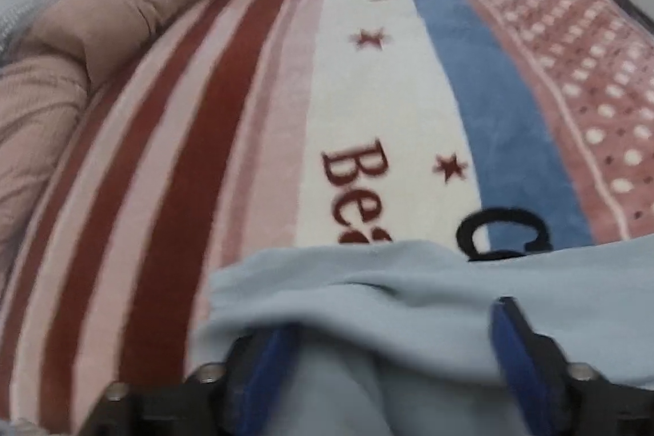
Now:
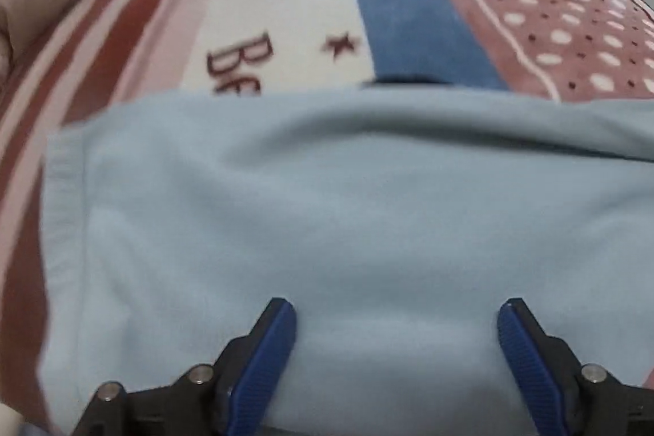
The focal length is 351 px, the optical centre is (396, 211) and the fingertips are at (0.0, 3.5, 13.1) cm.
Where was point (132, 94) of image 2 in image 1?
[248, 183]
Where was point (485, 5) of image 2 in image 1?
[570, 119]
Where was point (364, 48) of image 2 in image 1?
[470, 173]
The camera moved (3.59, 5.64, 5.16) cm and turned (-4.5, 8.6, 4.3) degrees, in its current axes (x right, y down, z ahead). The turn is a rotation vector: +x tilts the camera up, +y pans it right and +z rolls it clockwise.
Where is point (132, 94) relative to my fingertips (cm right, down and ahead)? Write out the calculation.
Same point in image 1: (248, 183)
Lens distortion: too large to triangulate
Depth by eye: about 20.5 cm
Right of the camera: about -20.7 cm
Down from the camera: about -9.1 cm
From the fingertips = (right, down, depth) - fingertips = (-20.7, -9.1, 20.5) - (0.0, 3.5, 13.1) = (-20.7, -12.6, 7.4) cm
If I closed now, would that point be between the fingertips? no
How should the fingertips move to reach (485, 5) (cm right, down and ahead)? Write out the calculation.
Same point in image 1: (570, 119)
Lens distortion: too large to triangulate
Depth by eye: about 25.7 cm
Right of the camera: about 7.7 cm
Down from the camera: about -17.7 cm
From the fingertips = (right, down, depth) - fingertips = (7.7, -17.7, 25.7) - (0.0, 3.5, 13.1) = (7.7, -21.2, 12.6) cm
If I closed now, would that point be between the fingertips? no
